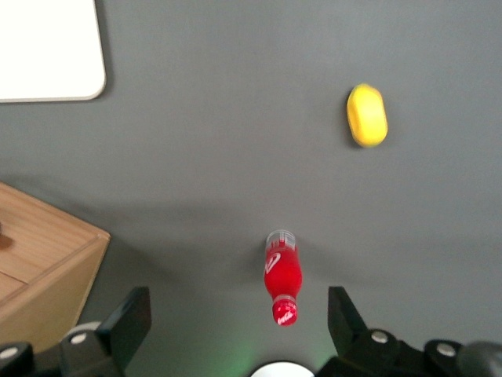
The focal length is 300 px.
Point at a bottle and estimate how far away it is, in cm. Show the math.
Pixel: (283, 271)
Endpoints: (264, 278), (301, 278)
Span in the image = 301 - 264 = 37 px
Actual span: about 4.7 cm
Distance from the camera = focal length * actual span / span in the image = 300 * 4.7 / 37 = 38.1 cm
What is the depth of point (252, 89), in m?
0.45
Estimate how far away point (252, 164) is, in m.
0.48
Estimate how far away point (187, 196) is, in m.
0.49
